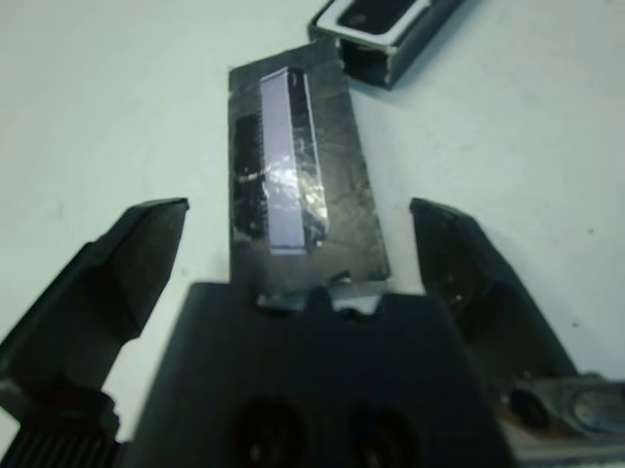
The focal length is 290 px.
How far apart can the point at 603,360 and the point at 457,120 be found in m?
0.108

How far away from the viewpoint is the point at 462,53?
0.462 feet

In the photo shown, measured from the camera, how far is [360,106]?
0.147 metres

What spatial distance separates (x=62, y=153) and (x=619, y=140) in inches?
11.60

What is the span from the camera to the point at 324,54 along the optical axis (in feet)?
0.440

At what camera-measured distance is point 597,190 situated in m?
0.110

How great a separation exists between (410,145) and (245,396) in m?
0.128

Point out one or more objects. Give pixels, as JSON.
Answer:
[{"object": "lid", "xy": [294, 186]}]

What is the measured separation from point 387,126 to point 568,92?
7.9 centimetres

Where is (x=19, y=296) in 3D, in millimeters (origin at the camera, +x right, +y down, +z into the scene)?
(-160, 35, 162)

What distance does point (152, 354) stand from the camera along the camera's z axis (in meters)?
0.133

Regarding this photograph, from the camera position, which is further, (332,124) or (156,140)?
(156,140)

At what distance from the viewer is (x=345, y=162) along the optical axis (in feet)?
0.366

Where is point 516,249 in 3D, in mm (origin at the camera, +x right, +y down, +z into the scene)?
(85, 5, 111)

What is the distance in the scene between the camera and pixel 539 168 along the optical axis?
117mm

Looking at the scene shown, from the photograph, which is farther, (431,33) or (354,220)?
(431,33)

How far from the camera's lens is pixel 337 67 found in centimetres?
13.0
